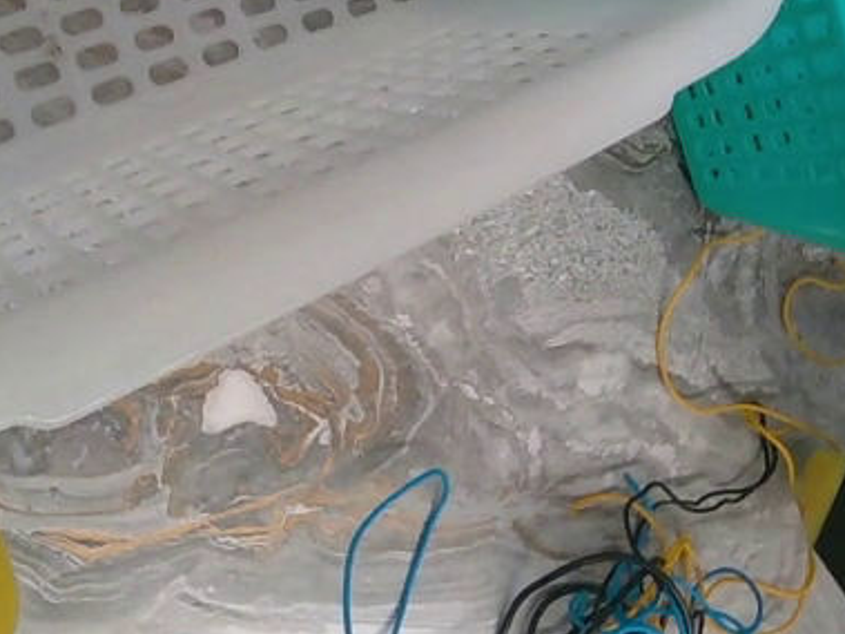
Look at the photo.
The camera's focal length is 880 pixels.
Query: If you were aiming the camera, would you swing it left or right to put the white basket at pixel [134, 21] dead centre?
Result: left
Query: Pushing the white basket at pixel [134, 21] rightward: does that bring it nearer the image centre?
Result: yes
